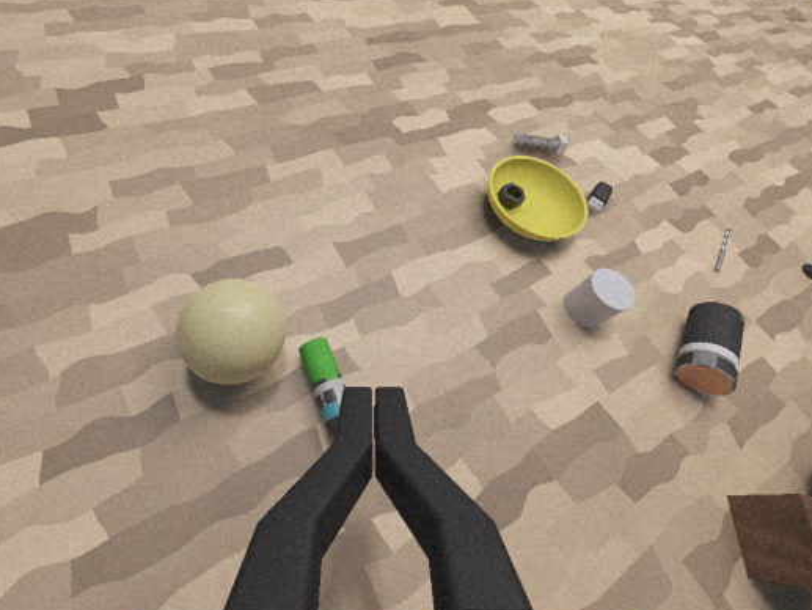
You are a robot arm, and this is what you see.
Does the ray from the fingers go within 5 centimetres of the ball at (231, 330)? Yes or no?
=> No
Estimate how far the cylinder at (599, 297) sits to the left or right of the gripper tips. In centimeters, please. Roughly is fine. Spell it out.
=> Right sixteen centimetres
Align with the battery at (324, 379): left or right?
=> Left
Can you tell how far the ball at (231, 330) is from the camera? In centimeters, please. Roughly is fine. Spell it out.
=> Nineteen centimetres
